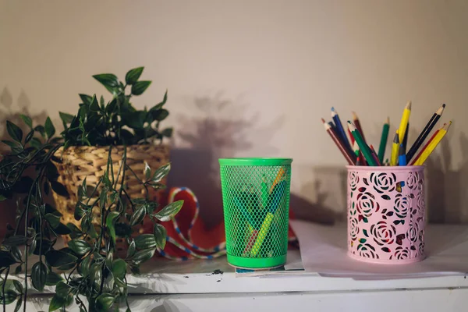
Distance, the pink metal pencil cup seen at 386,214 to the red pencil seen at 339,143? [centimeters] Number only.
8.9
Which is the closer of the two, the surface at 198,126 or the pink metal pencil cup?
pink metal pencil cup
Which is closer to where the photo was taken from, the green mesh pencil holder or the green pencil seen at 384,140?
green mesh pencil holder
Depth check: is the surface at 466,19 in front of the red pencil seen at 339,143 from the camera's point of view?
No
